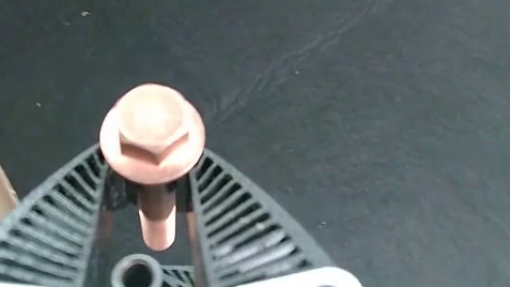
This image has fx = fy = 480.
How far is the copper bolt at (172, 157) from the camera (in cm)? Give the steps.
Physical span ≈ 1.9 cm
Endpoints: (126, 179), (205, 142)
Apparent span = √((205 − 126)² + (179 − 142)²) = 87 px
Distance from the camera = focal length × physical span ÷ apparent span = 480 × 1.9 ÷ 87 = 10.5 cm
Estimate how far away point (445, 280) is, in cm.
31.8
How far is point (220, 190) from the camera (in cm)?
10.2
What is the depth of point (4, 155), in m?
0.325
